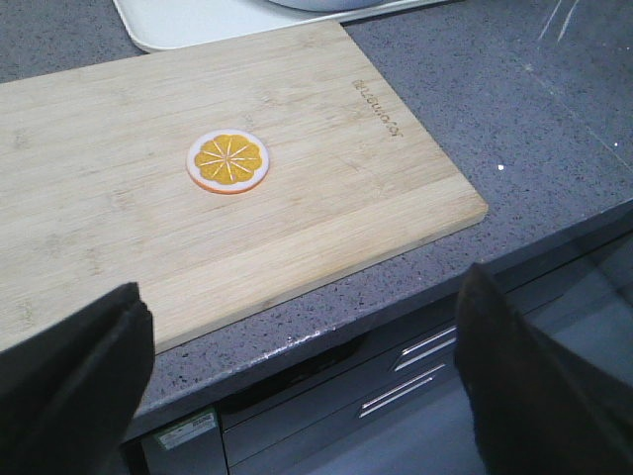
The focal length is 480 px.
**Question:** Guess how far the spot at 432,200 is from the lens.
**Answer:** 34.7 cm.

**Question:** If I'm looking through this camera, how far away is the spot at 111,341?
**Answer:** 8.6 cm.

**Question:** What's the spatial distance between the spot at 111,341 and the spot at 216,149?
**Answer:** 27.2 cm.

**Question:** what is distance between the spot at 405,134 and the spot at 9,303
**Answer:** 28.7 cm.

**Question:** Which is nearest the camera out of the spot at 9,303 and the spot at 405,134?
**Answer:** The spot at 9,303.

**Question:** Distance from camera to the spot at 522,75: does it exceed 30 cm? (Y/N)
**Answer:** Y.

